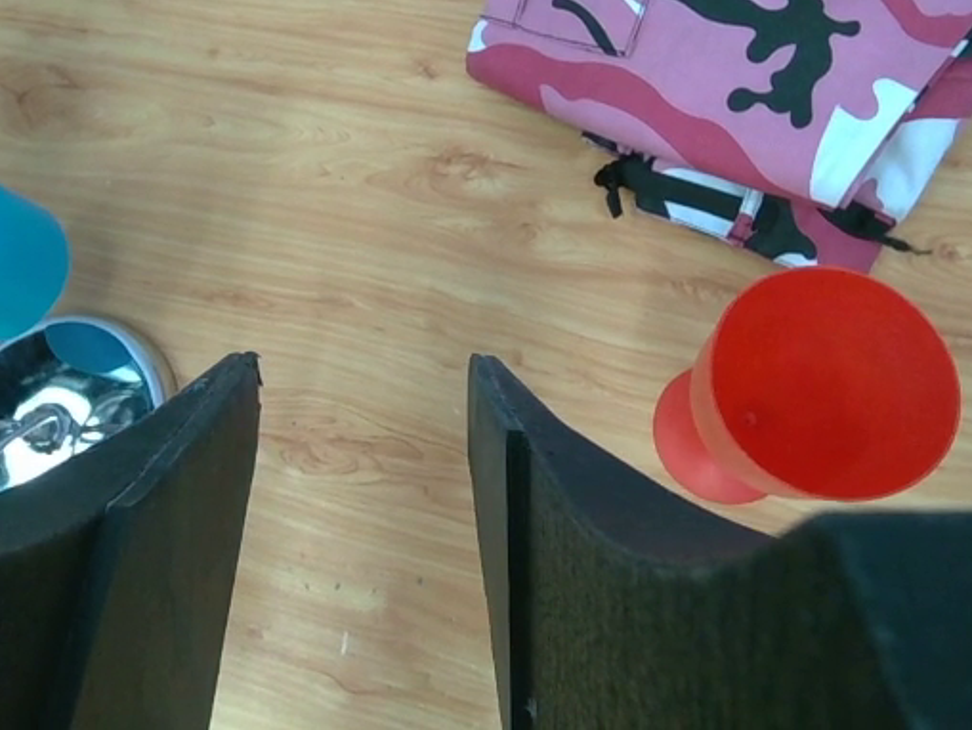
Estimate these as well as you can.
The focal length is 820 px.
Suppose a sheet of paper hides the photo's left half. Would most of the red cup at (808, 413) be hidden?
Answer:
No.
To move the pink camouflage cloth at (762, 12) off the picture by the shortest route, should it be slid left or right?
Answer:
Right.
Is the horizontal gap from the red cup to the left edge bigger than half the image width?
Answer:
Yes.
